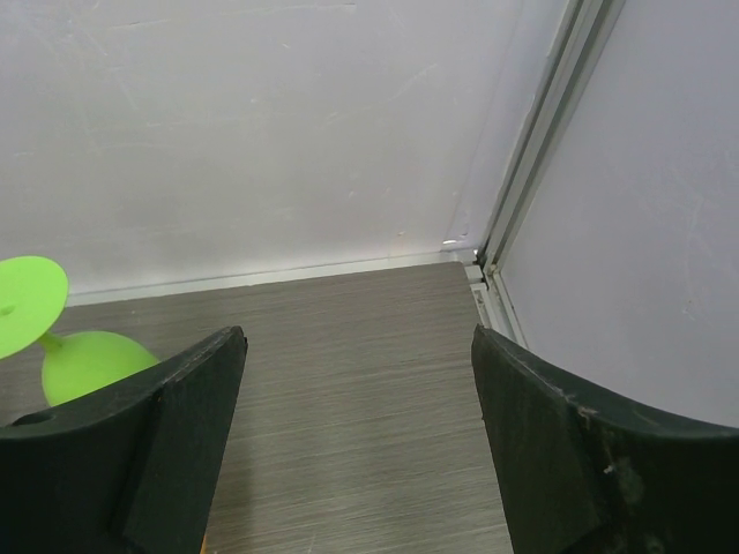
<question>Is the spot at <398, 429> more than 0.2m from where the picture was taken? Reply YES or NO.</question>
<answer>YES.</answer>
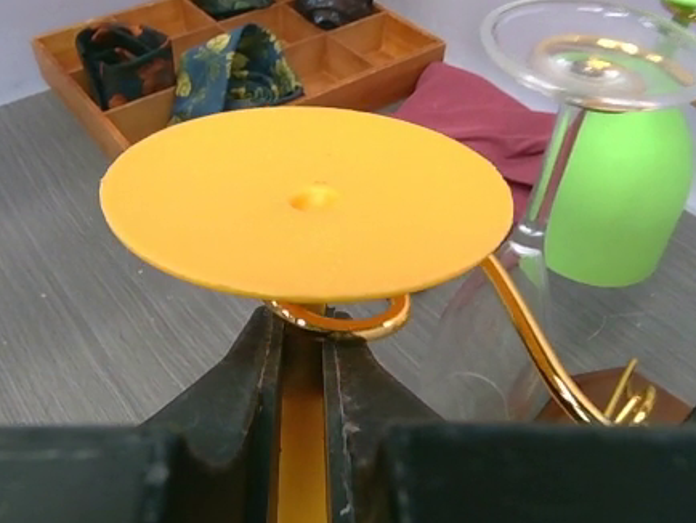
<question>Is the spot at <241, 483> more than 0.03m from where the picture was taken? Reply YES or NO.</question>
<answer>YES.</answer>
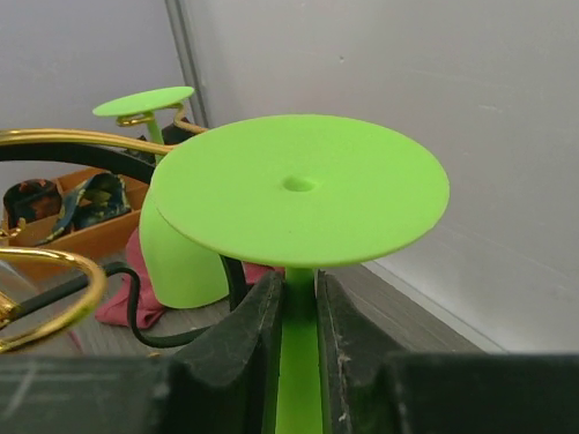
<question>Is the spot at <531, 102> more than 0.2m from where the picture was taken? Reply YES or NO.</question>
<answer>YES.</answer>
